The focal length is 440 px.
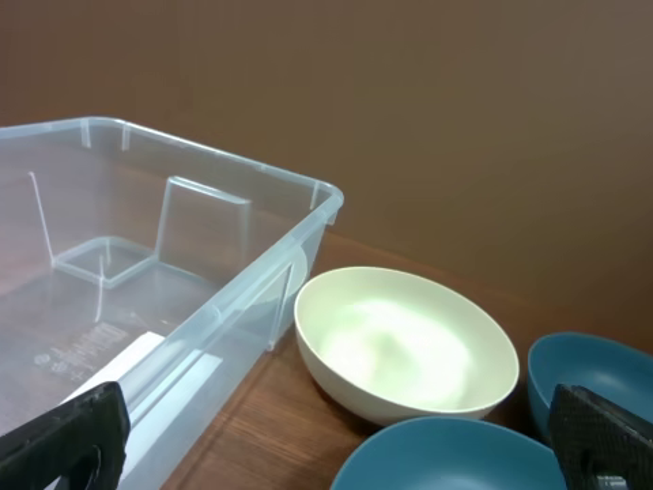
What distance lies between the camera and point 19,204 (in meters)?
0.40

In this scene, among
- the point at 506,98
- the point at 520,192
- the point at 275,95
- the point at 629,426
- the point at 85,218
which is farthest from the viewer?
the point at 275,95

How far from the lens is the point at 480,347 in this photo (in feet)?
1.34

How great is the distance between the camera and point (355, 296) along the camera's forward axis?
461mm

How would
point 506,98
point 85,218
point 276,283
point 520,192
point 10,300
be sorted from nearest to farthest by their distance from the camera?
point 276,283 → point 10,300 → point 85,218 → point 506,98 → point 520,192

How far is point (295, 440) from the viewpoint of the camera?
0.32m

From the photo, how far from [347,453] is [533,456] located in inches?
5.01

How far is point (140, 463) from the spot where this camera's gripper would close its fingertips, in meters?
0.18

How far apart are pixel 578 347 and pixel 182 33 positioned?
63.7cm

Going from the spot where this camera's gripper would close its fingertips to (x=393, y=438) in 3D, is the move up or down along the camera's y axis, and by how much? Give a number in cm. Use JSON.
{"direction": "down", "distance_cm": 8.9}

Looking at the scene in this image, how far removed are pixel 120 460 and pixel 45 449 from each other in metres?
0.03

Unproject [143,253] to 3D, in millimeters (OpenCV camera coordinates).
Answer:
(-200, 10, 495)

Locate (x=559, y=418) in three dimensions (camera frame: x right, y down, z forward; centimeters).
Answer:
(5.0, 3.7, 9.1)

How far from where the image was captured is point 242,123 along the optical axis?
645mm

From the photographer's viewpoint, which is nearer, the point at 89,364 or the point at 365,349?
the point at 89,364

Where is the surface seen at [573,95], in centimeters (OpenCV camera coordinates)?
(28.8, -17.3, 49.5)

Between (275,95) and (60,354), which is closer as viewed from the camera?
(60,354)

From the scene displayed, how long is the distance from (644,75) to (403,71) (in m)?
0.27

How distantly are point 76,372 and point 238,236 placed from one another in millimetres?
185

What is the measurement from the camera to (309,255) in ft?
1.19

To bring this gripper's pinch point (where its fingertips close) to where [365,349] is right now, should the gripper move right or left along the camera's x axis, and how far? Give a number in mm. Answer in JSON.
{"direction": "right", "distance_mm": 33}

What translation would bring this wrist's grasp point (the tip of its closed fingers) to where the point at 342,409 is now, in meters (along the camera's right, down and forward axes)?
(0.008, 0.096, 0.258)

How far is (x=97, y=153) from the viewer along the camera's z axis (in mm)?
468

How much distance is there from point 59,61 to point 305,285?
23.47 inches

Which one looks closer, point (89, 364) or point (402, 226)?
point (89, 364)

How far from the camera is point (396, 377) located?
15.64 inches

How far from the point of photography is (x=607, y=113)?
19.31 inches
